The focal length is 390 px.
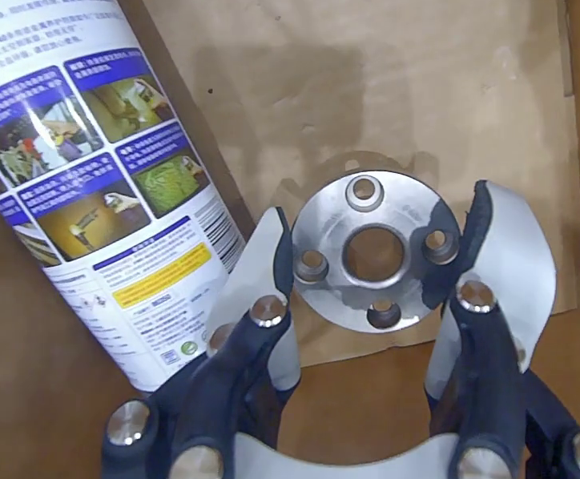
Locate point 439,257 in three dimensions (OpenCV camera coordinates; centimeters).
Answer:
(4.7, 0.6, 11.8)

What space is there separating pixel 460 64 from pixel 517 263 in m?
0.097

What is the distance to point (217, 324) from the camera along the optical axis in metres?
0.095

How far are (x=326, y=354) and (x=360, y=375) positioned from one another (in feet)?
0.075

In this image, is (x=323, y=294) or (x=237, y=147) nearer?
(x=323, y=294)

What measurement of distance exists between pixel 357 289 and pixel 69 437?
0.389 feet

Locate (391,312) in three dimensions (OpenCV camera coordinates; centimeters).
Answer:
(3.4, 2.5, 13.0)

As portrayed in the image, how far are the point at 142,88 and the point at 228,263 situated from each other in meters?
0.063

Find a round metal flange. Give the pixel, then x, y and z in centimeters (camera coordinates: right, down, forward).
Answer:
(404, 213), at (3.6, -0.8, 11.9)

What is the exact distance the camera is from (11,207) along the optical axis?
0.396 feet

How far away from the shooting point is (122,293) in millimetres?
129

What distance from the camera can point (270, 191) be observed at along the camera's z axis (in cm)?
17.5

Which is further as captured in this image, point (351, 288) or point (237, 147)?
point (237, 147)

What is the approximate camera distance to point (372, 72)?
145mm

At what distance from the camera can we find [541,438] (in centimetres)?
6.9

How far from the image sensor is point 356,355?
0.209 m

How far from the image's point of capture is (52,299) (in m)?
0.162
